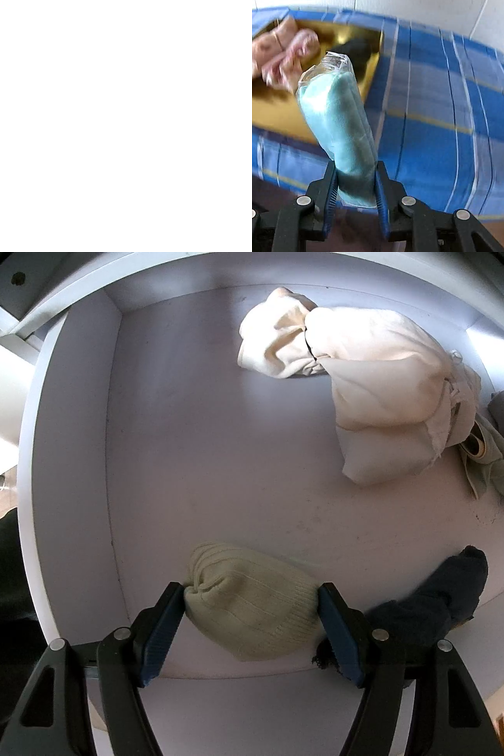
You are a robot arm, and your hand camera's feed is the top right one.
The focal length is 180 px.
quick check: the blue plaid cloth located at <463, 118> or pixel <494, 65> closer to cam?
The blue plaid cloth located at <463, 118>
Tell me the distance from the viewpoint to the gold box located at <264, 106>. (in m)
0.275 m
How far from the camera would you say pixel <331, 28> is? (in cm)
36.7 cm
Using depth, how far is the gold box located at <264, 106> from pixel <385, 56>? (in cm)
27.1 cm
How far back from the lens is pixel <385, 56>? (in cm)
38.8 cm
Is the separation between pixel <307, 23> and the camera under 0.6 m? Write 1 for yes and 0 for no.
1
